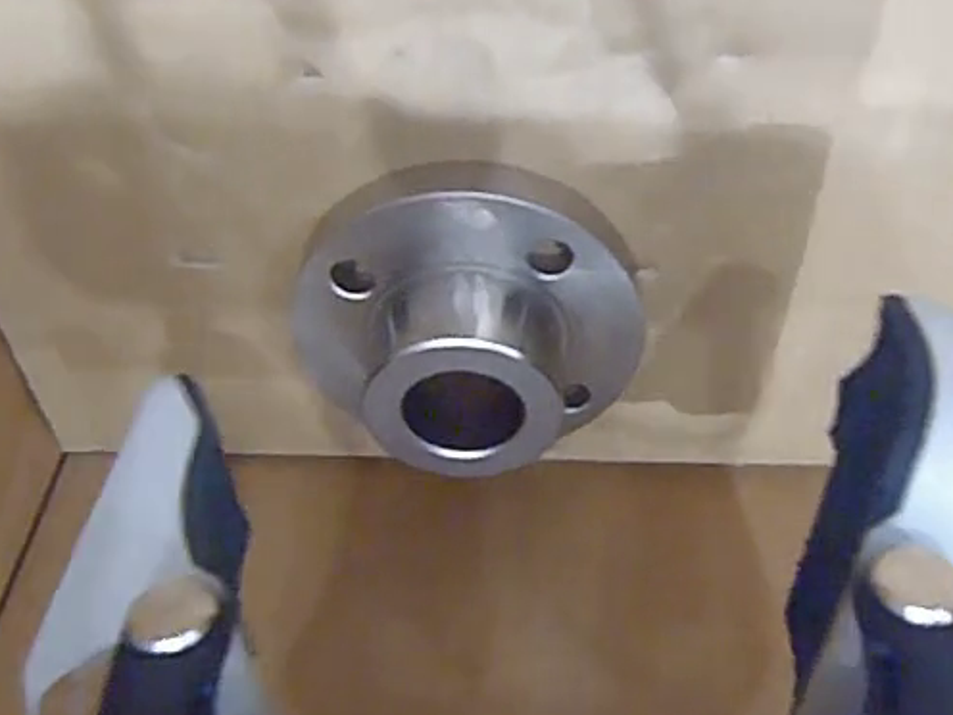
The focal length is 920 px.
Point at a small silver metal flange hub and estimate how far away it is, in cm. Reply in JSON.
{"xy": [469, 310], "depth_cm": 12.6}
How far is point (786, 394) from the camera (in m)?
0.17
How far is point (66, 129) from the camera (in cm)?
13.2
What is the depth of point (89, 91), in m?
0.13
